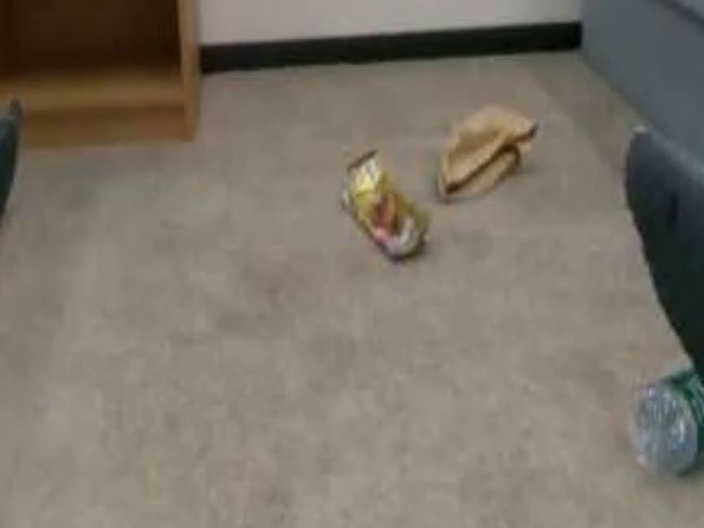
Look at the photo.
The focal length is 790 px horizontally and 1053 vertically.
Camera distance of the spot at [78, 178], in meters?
1.279
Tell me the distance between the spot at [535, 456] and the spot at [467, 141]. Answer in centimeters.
52.4
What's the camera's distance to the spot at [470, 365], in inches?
36.3
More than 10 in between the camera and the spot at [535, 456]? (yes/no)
Yes
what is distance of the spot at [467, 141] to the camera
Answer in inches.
49.4
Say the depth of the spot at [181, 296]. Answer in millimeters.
1012
